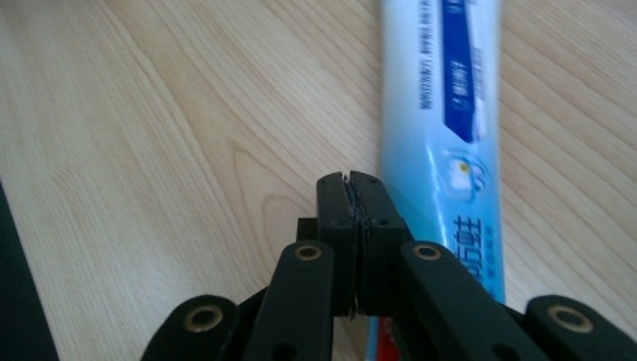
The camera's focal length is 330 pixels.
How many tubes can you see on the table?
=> There is one tube on the table.
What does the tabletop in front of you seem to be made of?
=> Light wood or wood-effect laminate
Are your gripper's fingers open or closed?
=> Closed, or nearly so
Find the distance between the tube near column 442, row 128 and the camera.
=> Approximately 11.4 centimetres
